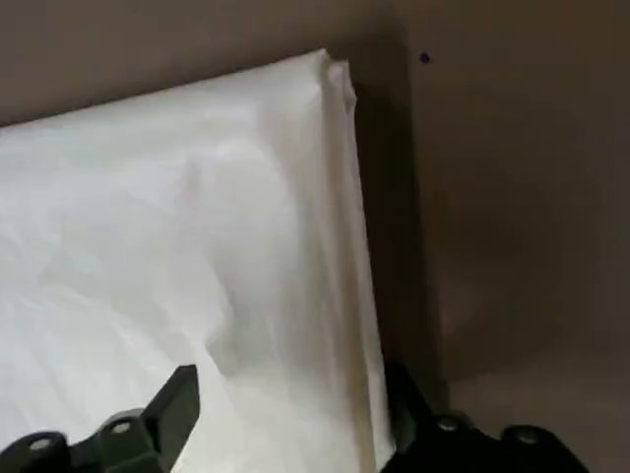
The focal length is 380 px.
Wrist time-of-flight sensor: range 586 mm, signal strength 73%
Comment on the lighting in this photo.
Dim and uneven, with soft shadows

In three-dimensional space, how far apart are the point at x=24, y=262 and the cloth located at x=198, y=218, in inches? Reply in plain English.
distance from the point at x=24, y=262 to the cloth located at x=198, y=218 is roughly 4 inches

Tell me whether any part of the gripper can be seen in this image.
Yes, dark parts of the gripper can be seen at the bottom edge.

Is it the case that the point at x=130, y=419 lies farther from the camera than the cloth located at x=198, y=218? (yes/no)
no

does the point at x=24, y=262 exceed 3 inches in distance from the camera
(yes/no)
yes

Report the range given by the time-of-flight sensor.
The time-of-flight sensor gives a range of 586 mm.

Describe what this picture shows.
A folded white sheet of fabric-like material lies on a plain brownish surface, with the dark jaws of a gripper at the bottom of the view.

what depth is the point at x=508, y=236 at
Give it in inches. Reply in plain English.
The z-distance from the camera to the point at x=508, y=236 is 5 inches.

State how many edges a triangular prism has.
Nine edges

